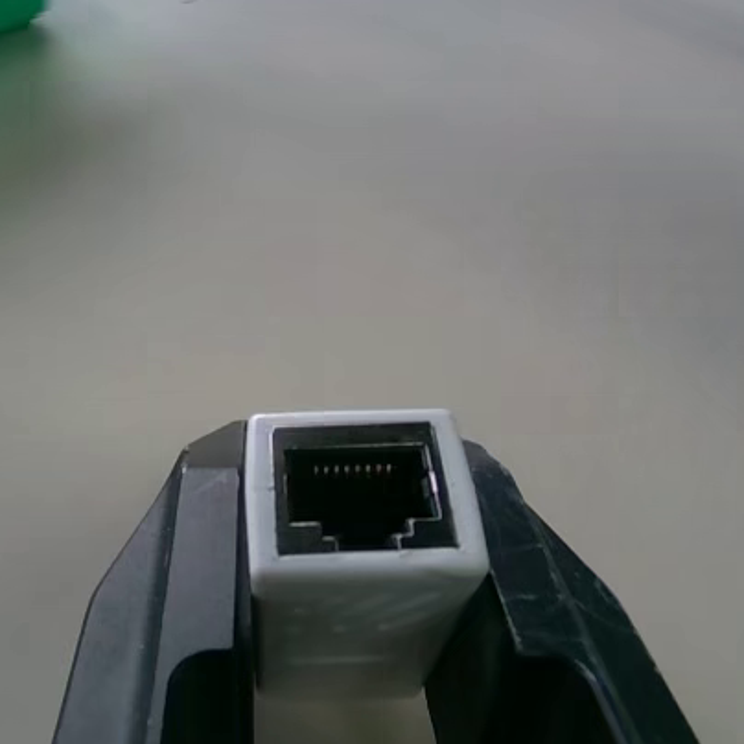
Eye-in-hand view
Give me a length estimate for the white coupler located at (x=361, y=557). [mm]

That's around 31 millimetres.

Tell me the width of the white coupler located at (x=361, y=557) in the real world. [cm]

Around 2.2 centimetres, I'd say.

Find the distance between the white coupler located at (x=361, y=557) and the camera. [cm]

It's about 6.5 centimetres away.

